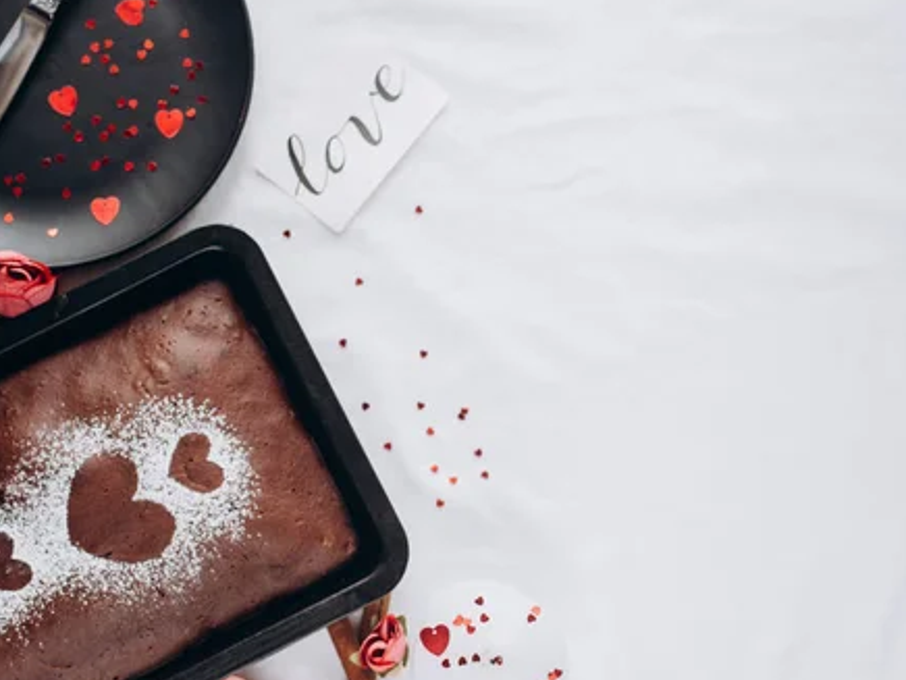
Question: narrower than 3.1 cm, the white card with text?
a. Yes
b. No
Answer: b.

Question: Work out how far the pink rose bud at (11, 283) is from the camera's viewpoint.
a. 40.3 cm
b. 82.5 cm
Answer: b.

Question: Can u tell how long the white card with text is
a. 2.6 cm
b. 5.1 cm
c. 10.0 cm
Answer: c.

